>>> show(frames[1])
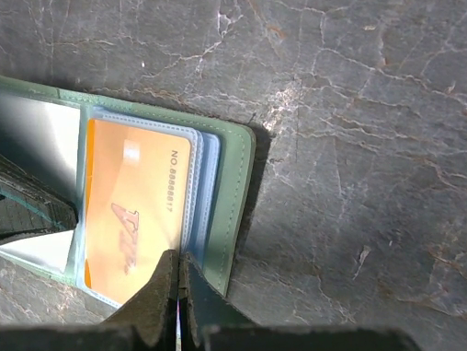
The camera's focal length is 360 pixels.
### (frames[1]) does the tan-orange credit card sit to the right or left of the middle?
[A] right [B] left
[B]

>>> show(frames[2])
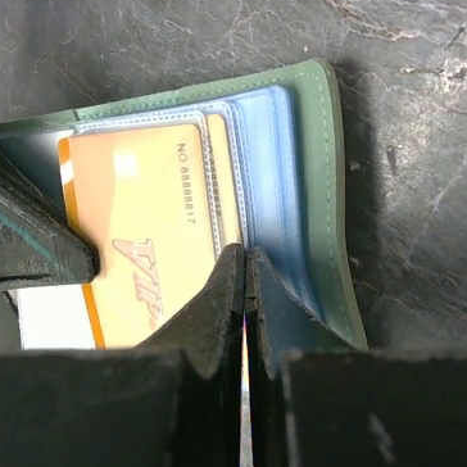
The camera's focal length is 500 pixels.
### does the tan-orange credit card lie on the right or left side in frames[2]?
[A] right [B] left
[B]

